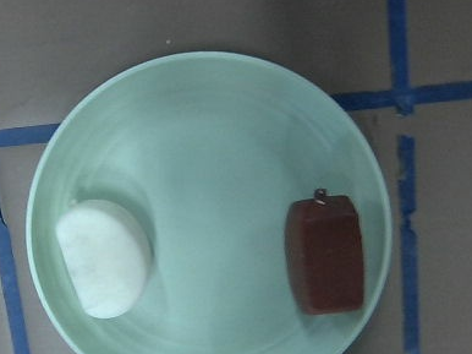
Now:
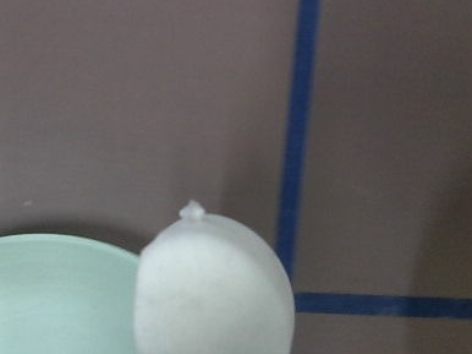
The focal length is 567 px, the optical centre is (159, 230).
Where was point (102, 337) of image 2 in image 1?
[249, 149]
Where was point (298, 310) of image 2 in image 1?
[417, 102]
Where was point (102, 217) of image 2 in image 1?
[236, 44]
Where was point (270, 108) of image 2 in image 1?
out of view
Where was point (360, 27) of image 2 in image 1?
out of view
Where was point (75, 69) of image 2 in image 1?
out of view
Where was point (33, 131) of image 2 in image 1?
out of view
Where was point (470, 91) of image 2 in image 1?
out of view
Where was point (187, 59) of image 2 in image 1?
out of view
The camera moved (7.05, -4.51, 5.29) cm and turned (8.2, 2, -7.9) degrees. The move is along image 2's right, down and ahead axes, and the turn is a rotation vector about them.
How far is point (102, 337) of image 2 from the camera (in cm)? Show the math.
Match in image 1: (249, 149)
Lens distortion: small
With the camera's turn undone = (249, 149) rotated by (-8.2, -2, 7.9) degrees = (233, 242)
Parallax in x = 233 - 102 = 131 px
Pixels from centre = 233 - 159 = 74 px
Depth = (focal length * move right - pixels from centre * move ahead) / parallax = (567 * 7.05 - 74 * 5.29) / 131 = (3997.35 - 391.46) / 131 = 3605.89 / 131 = 27.5 cm
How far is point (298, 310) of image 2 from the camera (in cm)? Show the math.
Match in image 1: (417, 102)
Lens distortion: small
With the camera's turn undone = (417, 102) rotated by (-8.2, -2, 7.9) degrees = (398, 220)
Parallax in x = 398 - 298 = 100 px
Pixels from centre = 398 - 159 = 239 px
Depth = (focal length * move right - pixels from centre * move ahead) / parallax = (567 * 7.05 - 239 * 5.29) / 100 = (3997.35 - 1264.31) / 100 = 2733.04 / 100 = 27.3 cm
